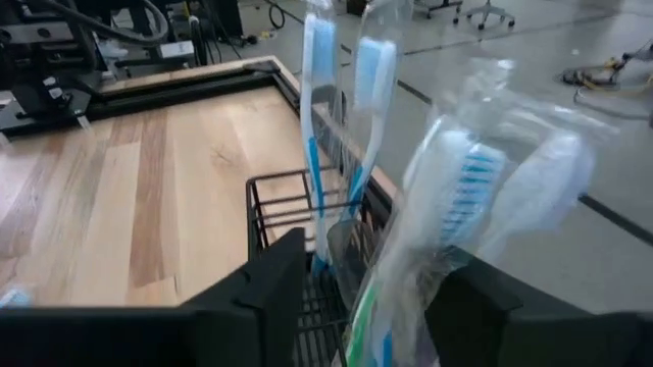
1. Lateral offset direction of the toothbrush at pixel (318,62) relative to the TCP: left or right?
Left.
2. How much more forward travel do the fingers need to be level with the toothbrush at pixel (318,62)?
~7.9 centimetres.
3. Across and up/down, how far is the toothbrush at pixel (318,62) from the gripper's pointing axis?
1.5 centimetres to the left, 5.4 centimetres up.
